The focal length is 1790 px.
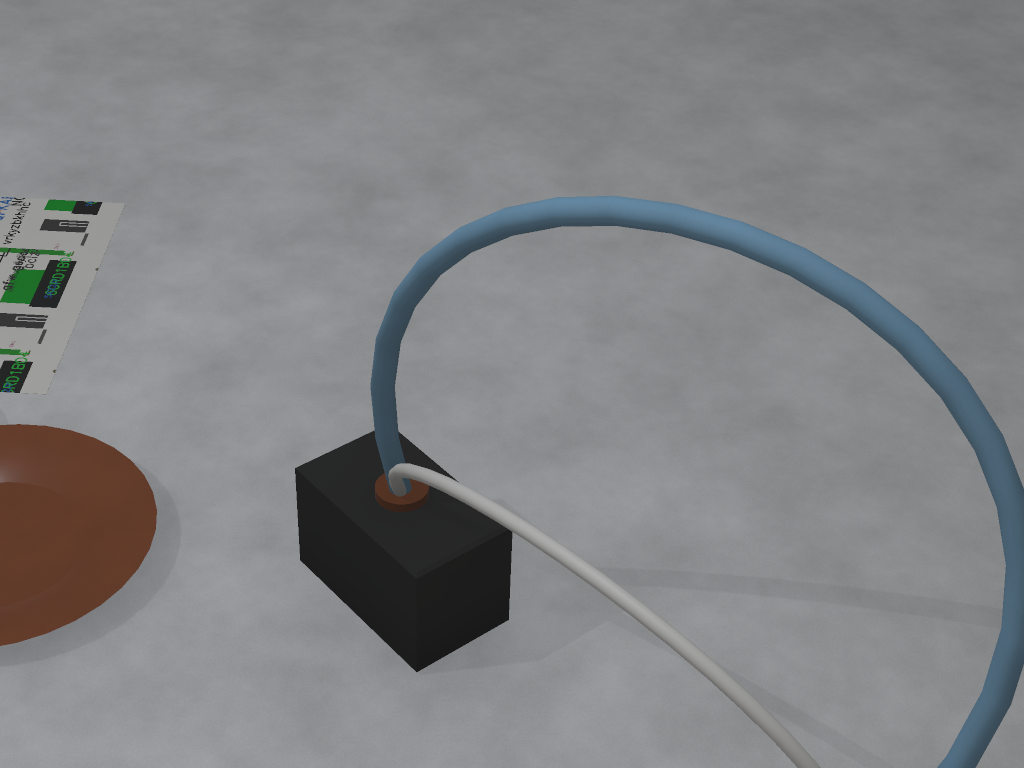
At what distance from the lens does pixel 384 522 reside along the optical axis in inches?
34.06

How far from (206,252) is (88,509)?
0.260m

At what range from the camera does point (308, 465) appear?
89.7 cm

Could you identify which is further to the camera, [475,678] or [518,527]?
[475,678]

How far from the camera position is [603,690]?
2.867 ft

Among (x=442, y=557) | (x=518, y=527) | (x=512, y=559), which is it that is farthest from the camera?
(x=512, y=559)

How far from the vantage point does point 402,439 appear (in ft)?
3.003

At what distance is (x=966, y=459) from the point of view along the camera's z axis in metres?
1.022

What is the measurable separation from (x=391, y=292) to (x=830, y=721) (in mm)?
421

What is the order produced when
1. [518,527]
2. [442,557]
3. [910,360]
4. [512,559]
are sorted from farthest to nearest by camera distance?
[512,559]
[442,557]
[518,527]
[910,360]

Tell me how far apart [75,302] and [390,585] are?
36.4 centimetres

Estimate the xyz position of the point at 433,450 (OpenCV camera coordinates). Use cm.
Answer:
(-4.5, 3.8, 101.4)

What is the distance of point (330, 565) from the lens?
90.9 centimetres

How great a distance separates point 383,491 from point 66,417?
0.813 ft

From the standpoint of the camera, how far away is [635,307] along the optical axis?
1132mm

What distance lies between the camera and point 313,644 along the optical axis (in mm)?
892

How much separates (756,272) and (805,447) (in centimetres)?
17.8

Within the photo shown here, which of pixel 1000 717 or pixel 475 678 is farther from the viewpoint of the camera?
pixel 475 678

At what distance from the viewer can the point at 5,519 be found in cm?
95.2

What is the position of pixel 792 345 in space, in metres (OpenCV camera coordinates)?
(0.173, -0.024, 1.105)

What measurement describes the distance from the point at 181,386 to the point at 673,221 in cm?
48.8

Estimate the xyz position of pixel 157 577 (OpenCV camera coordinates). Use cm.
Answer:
(-18.4, 10.0, 92.6)
